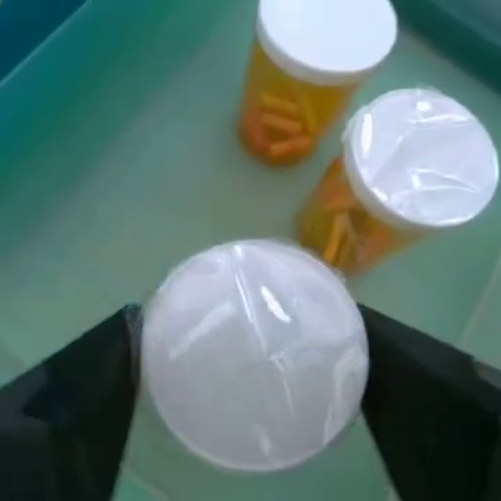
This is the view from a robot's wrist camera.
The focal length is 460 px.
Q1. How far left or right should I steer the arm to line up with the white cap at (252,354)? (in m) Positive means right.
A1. -0.002

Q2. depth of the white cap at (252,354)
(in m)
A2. 0.092

